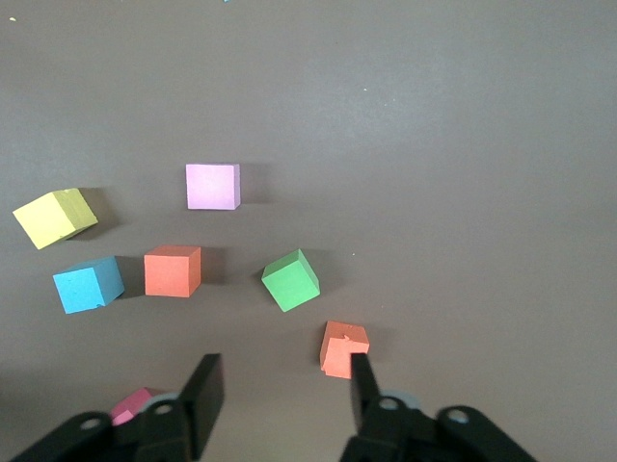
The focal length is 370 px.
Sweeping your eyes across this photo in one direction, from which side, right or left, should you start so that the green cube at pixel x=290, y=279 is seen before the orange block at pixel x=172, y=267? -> right
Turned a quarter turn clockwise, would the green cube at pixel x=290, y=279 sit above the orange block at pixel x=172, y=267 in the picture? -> no
